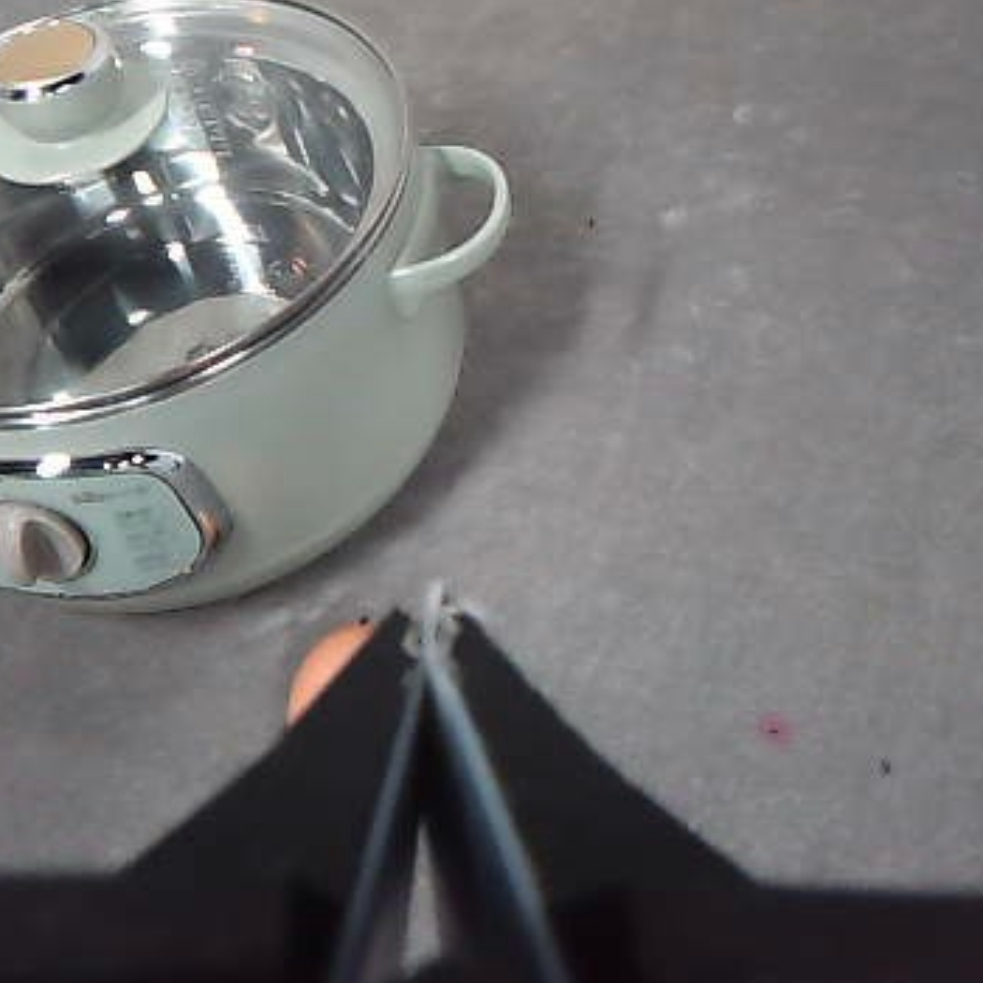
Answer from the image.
In the direction the gripper is pointing, how far off is the pot @ (153, 400)? Tell me briefly.

Approximately 25.6 cm.

Is the pot @ (153, 400) left or right of the gripper, and by how much? Tell me briefly.

I'd say 9.0 cm left.

